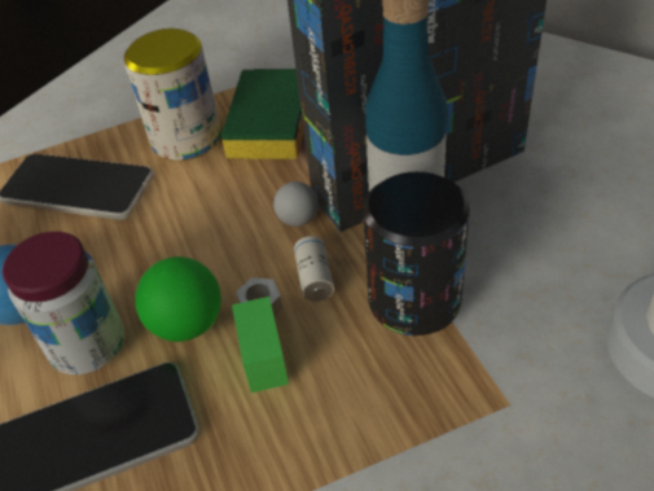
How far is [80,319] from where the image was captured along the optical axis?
53.8 cm

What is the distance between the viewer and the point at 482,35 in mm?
597

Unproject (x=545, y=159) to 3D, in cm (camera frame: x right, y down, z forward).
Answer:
(20.3, -8.0, 71.1)

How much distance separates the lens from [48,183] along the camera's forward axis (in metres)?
0.733

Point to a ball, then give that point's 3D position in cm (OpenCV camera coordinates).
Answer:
(295, 204), at (-2.7, -3.6, 64.8)

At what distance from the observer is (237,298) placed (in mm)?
625

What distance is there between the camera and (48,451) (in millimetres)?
531

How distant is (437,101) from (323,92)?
0.086 m

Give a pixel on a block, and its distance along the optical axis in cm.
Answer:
(259,345), 54.4 cm

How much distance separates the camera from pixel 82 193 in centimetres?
71.8

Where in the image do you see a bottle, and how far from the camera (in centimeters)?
[405, 90], 52.6 centimeters

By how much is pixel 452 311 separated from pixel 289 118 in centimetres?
27.1

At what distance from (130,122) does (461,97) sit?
1.204 feet

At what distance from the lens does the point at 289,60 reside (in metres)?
0.860

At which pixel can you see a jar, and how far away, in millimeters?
[64, 302], 521 millimeters

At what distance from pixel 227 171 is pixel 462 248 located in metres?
0.289

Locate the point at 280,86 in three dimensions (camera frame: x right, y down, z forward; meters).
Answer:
(-0.048, -0.164, 0.775)

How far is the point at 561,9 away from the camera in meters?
0.894
